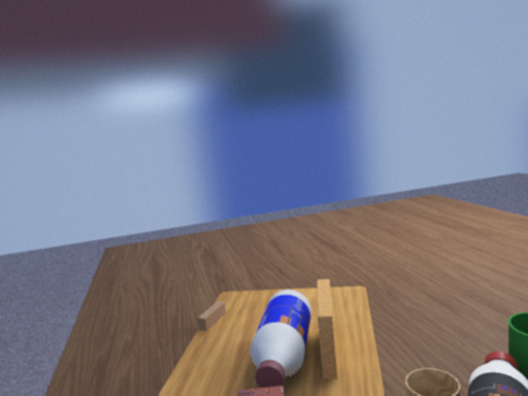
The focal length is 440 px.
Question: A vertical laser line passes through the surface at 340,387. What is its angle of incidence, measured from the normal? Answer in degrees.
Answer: around 0 deg

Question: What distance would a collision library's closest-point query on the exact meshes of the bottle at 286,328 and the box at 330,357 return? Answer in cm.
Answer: around 1.2 cm

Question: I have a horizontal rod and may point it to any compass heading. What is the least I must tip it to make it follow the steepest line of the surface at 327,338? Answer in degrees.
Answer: around 90 deg

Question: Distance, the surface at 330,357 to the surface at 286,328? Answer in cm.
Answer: around 5.9 cm

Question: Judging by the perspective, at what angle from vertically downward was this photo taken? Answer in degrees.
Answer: around 79 deg

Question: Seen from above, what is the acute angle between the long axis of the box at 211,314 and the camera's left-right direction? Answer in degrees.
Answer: around 66 deg

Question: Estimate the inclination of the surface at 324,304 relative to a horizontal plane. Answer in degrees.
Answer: around 0 deg

